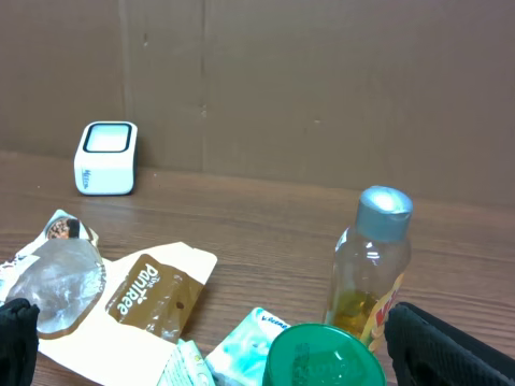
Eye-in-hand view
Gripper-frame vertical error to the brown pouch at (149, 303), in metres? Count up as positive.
-0.133
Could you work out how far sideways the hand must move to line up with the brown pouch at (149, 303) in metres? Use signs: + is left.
0.059
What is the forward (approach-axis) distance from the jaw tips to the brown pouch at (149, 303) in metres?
0.150
